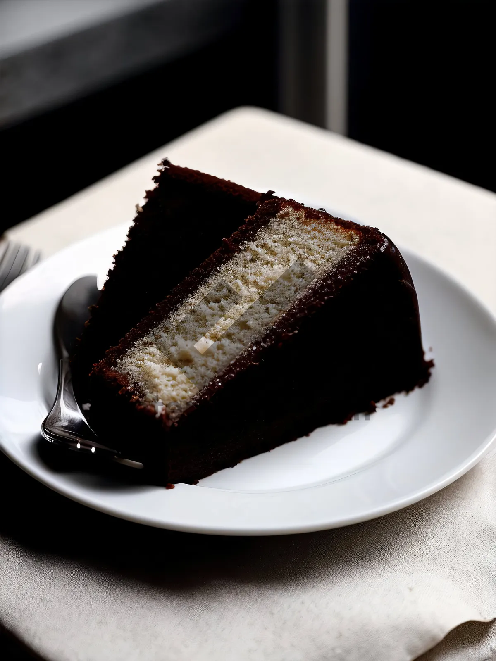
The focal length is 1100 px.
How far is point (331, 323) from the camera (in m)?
0.331
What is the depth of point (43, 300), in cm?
36.0
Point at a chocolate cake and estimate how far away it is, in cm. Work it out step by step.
Location: (262, 346)
Edge pixels: (103, 436), (405, 264)
Size in the image = √((405 − 103)² + (436 − 264)²) = 348 px
True size ≈ 10.5 cm
Distance = focal length × true size / size in the image = 1100 × 10.5 / 348 = 33.2 cm
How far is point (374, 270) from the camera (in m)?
0.334
